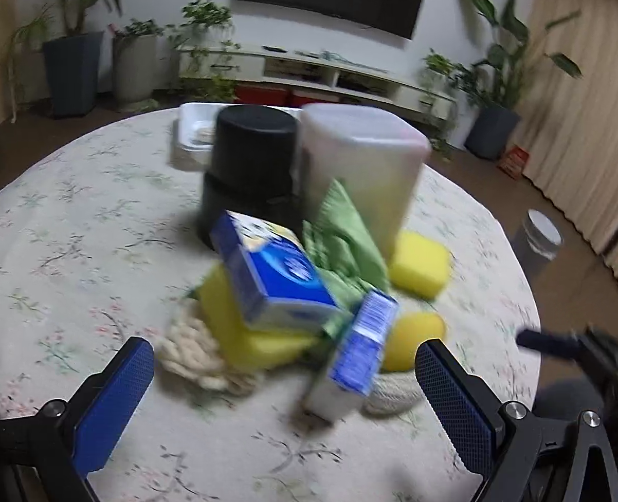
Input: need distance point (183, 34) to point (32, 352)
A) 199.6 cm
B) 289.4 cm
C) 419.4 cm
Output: A) 199.6 cm
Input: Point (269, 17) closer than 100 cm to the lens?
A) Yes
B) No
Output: B) No
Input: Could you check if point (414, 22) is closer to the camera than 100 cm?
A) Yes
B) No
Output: B) No
